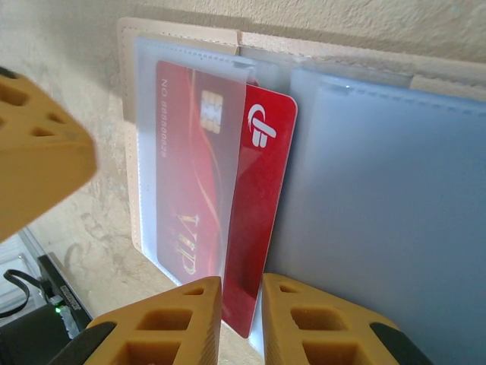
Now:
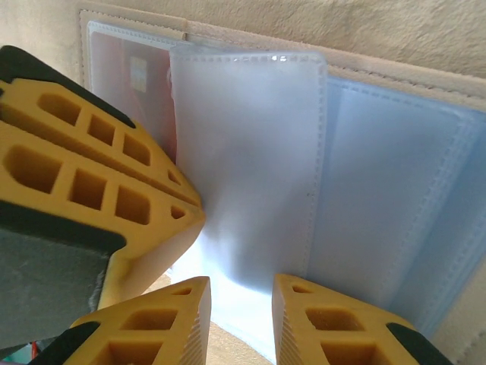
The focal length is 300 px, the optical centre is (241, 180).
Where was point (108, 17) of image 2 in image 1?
[152, 33]
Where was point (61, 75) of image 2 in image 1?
moved
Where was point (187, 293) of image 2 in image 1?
on the gripper
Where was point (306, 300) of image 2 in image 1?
on the gripper
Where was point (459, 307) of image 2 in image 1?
out of view
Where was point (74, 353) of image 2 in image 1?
on the gripper
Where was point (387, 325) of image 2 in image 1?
on the gripper
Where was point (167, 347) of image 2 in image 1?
on the gripper
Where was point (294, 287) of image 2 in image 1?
on the gripper
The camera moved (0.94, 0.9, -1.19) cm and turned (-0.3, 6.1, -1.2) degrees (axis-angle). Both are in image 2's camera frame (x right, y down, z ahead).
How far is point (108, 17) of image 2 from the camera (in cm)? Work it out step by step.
Match in image 1: (152, 33)
Lens distortion: small
Without the rotation = (152, 33) rotated by (0.3, -6.1, 1.2) degrees = (119, 23)
Disparity in x = 119 - 108 = 11 px
Pixels from centre = 119 - 241 = -122 px
Depth = (focal length * move right - pixels from centre * move ahead) / disparity = (300 * 0.94 - (-122) * (-1.19)) / 11 = (282 - 145.18) / 11 = 136.82 / 11 = 12.4 cm
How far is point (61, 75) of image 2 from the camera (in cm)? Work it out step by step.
Match in image 1: it moved, so can't triangulate
Depth by eye: about 8.9 cm
